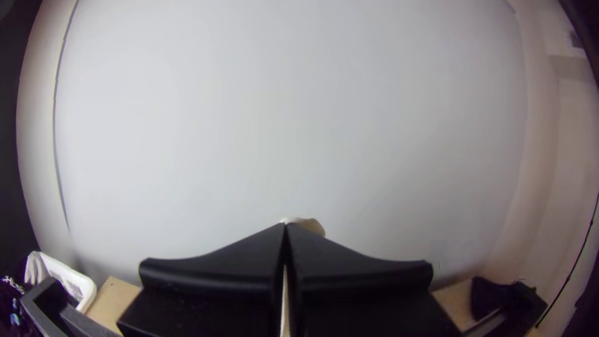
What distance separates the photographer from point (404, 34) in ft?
1.252

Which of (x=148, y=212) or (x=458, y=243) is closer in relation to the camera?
(x=148, y=212)

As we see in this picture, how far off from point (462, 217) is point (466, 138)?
0.265 metres

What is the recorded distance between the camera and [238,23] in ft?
1.213

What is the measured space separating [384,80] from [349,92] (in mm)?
94

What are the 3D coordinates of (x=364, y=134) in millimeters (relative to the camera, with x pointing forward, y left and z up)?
(441, -175, 83)

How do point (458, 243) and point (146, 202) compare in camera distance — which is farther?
point (458, 243)

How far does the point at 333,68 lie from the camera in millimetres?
404

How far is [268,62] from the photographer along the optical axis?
1.299ft

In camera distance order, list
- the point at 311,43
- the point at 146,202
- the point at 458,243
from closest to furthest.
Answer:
the point at 311,43, the point at 146,202, the point at 458,243

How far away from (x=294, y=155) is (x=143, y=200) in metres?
0.393

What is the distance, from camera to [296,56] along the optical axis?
0.395 metres

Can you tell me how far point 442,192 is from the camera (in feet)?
1.614

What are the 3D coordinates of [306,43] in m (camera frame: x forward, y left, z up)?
(0.388, -0.045, 0.268)

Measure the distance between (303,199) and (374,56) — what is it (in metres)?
0.360

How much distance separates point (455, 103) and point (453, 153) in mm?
141

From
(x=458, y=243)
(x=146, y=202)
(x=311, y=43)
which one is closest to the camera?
(x=311, y=43)

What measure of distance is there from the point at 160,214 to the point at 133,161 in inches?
5.88

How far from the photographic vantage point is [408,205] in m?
0.491

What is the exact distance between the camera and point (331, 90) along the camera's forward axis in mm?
416

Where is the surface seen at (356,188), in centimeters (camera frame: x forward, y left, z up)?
(47.0, -16.4, -3.7)

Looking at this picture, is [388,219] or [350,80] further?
[388,219]

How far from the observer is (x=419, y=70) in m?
0.407
